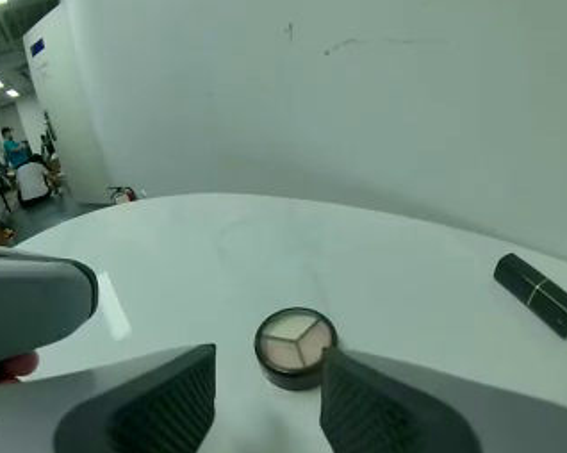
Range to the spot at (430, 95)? About 22.3 centimeters.
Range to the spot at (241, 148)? About 48.9 centimeters.
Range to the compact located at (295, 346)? About 14.8 centimeters.
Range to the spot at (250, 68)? About 38.2 centimeters.
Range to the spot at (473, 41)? About 17.4 centimeters.
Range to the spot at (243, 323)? About 19.0 centimeters.
